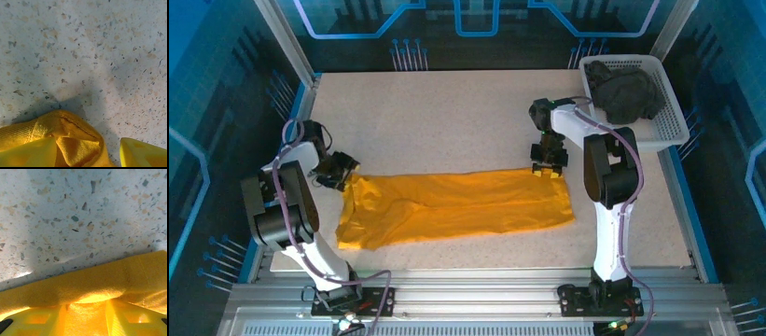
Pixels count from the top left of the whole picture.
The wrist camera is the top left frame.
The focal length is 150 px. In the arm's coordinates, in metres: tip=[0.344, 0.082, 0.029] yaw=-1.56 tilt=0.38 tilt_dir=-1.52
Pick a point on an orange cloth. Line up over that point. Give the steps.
Orange cloth: at (74, 140)
Where the gripper would land: (87, 143)
Gap right in the image ~ -0.007 m
Gap up in the image ~ 0.002 m
Image right, in the arm's axes = (cos(yaw), sin(yaw)) = (cos(-1.56), sin(-1.56)) = (0.011, -1.000)
Image up, in the arm's axes = (-sin(yaw), cos(yaw)) = (1.000, 0.011)
Move = gap right * image right + gap up * image up = -0.007 * (0.011, -1.000) + 0.002 * (1.000, 0.011) = (0.002, 0.007) m
Target = tip + move = (0.344, 0.082) + (0.002, 0.007) = (0.346, 0.089) m
Length of the move = sqrt(0.002**2 + 0.007**2) = 0.007 m
Lined up before moving (within 0.02 m)? 0.007 < 0.02, so yes
